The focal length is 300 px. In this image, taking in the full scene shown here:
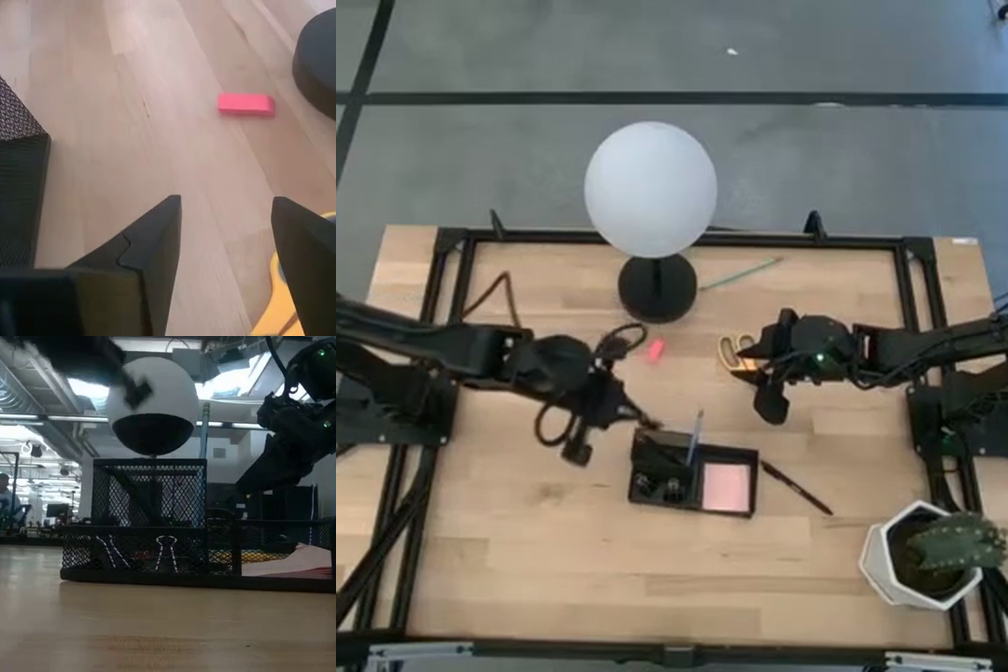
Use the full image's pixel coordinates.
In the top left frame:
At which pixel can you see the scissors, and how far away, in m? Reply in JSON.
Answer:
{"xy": [279, 305], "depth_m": 0.165}

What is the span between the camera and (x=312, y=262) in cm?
7.5

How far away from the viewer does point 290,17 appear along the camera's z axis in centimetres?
33.8

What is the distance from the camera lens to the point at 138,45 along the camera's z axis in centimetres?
34.6

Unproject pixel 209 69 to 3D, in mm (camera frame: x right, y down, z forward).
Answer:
(43, -100, 303)

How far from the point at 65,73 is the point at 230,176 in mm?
218

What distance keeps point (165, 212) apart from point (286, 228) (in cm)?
3.8

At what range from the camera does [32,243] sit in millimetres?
218

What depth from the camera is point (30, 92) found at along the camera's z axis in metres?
0.321

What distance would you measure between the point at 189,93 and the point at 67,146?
120 mm

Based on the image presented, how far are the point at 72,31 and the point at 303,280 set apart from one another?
0.393 meters

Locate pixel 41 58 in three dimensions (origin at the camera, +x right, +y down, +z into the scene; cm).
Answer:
(-14.2, -12.5, 35.5)

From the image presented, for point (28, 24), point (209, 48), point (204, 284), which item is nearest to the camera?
point (204, 284)

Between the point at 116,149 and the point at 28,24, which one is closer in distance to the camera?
the point at 116,149

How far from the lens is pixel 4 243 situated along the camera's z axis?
196 millimetres

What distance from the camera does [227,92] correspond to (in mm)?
281

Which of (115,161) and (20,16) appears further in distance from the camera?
(20,16)

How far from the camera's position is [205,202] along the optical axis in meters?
0.217
